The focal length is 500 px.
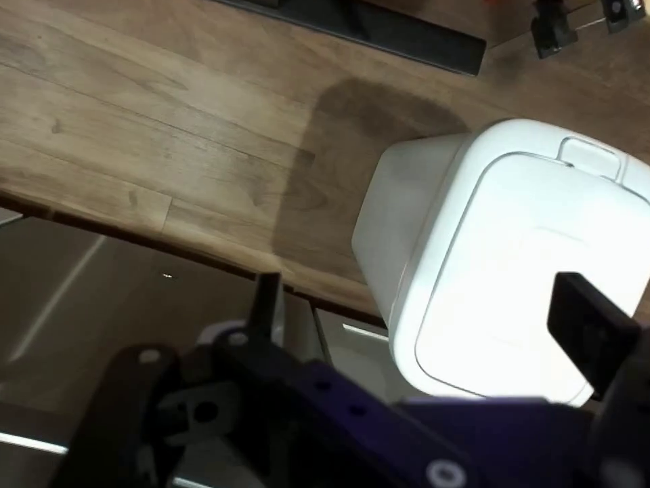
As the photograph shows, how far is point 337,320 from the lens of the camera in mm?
1077

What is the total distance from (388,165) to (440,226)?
448 millimetres

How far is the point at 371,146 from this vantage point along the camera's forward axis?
1190 millimetres

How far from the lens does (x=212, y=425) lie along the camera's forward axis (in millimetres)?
116

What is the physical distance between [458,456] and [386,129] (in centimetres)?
116.1

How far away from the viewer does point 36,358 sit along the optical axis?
53.1 cm

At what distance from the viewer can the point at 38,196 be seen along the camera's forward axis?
111.7cm

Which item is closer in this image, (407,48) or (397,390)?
(397,390)

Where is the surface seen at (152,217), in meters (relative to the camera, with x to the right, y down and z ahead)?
(-0.401, -0.062, 1.157)

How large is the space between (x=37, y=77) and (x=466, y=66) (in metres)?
0.931

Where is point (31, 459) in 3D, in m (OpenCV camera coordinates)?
(-0.216, 0.158, 0.365)

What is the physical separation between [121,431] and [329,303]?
46.23 inches

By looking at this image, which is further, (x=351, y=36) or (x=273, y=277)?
(x=351, y=36)

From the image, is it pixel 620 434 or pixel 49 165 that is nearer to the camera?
pixel 620 434

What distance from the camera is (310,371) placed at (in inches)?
3.81

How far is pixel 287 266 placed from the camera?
122.1 centimetres

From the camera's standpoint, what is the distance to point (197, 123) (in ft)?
3.699

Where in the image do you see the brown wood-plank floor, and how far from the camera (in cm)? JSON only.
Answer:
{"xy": [162, 122], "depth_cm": 111.7}
